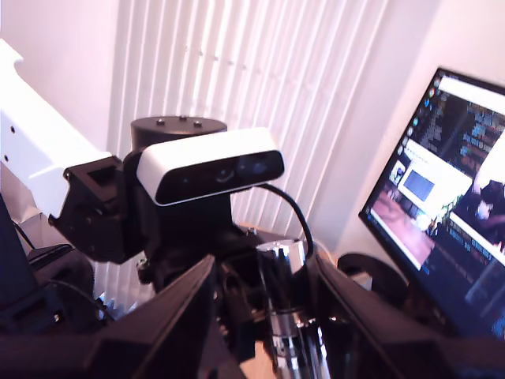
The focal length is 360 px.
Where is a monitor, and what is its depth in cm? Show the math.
Position in the image: (434, 209)
Endpoints: (432, 77), (432, 300)
Size in the image = 300 - 77 = 223 px
Actual size: about 42.0 cm
Depth = focal length * actual size / size in the image = 360 * 42.0 / 223 = 67.8 cm
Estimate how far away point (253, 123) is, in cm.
84.2
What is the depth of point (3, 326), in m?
0.390
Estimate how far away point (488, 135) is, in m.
0.574
